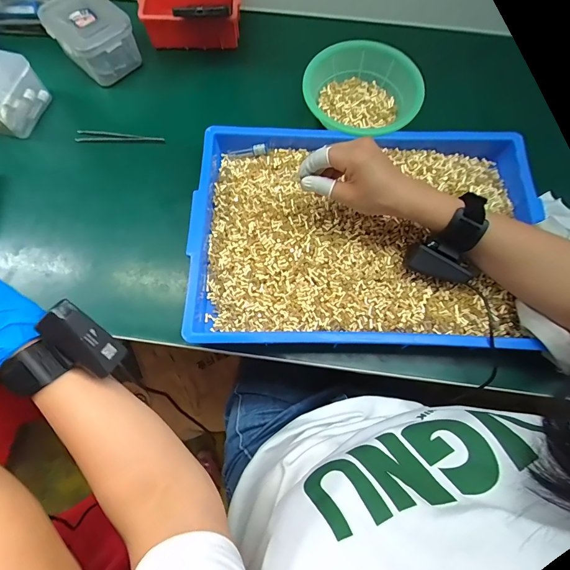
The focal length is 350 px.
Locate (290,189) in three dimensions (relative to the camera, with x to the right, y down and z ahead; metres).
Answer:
(0.007, -0.129, 0.474)

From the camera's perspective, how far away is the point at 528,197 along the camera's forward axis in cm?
47.4

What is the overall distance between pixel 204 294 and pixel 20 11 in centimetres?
57.1

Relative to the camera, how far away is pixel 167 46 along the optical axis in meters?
0.564

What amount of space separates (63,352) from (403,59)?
0.568 metres

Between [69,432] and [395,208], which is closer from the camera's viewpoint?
[69,432]

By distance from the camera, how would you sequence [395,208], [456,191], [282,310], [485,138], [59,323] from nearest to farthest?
[59,323] → [395,208] → [282,310] → [456,191] → [485,138]

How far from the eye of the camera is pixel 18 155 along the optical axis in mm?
506

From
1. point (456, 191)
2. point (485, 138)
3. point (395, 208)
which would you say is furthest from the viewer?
point (485, 138)

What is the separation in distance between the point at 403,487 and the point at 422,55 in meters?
0.552

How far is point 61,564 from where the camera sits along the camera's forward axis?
0.239m

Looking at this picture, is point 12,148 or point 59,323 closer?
point 59,323

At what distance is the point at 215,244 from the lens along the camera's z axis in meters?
0.442

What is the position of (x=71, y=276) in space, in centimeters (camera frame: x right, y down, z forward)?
(-27.1, -1.1, 44.4)

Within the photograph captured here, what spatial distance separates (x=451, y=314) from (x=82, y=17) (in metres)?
0.656

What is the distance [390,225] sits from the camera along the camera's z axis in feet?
1.454

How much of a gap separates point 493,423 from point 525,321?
0.167m

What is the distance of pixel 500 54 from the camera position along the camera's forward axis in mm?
299

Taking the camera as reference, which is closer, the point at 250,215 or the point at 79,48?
the point at 250,215

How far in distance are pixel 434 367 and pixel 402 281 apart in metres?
0.110

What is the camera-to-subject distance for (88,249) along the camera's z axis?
463 millimetres

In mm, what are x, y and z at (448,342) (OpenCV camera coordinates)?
(181, 64, 387)

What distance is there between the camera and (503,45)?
0.292m
